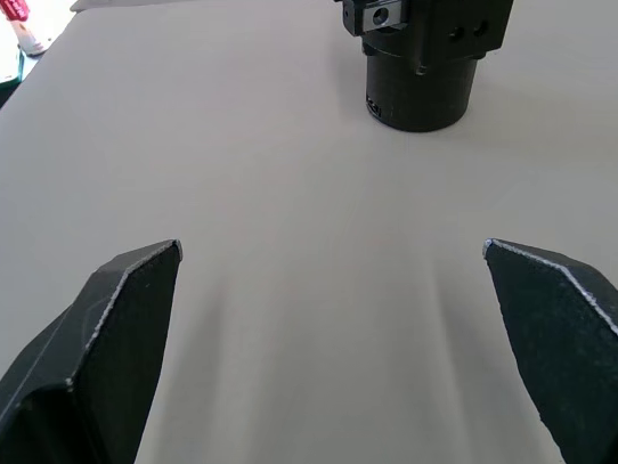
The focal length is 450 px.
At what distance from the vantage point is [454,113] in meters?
0.211

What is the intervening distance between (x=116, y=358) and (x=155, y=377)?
0.019 m

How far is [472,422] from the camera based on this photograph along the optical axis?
124 mm

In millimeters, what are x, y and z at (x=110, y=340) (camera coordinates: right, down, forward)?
(-29, 16, 65)

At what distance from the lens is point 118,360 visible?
6.7 cm

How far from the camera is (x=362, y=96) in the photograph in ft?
0.797

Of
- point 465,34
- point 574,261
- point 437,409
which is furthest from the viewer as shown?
point 465,34

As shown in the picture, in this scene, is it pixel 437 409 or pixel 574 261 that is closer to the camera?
pixel 574 261

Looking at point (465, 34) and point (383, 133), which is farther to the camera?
point (383, 133)

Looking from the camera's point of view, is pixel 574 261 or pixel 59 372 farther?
pixel 574 261

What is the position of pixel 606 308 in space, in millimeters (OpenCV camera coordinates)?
(44, 11, 67)

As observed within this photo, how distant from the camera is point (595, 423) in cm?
6.6

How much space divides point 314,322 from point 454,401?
0.160ft

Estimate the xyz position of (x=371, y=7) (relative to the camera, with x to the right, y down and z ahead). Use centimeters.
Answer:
(2.2, -7.9, 15.7)

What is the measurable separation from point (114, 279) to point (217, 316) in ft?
0.285

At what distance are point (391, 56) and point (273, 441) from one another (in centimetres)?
15.1

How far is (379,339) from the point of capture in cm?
14.3

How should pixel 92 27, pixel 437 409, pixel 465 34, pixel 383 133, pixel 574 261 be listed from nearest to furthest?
1. pixel 574 261
2. pixel 437 409
3. pixel 465 34
4. pixel 383 133
5. pixel 92 27

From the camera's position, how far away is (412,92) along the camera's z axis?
198 millimetres

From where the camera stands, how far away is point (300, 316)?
0.499 ft

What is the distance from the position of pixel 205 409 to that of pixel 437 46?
151 mm

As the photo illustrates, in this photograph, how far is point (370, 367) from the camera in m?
0.138
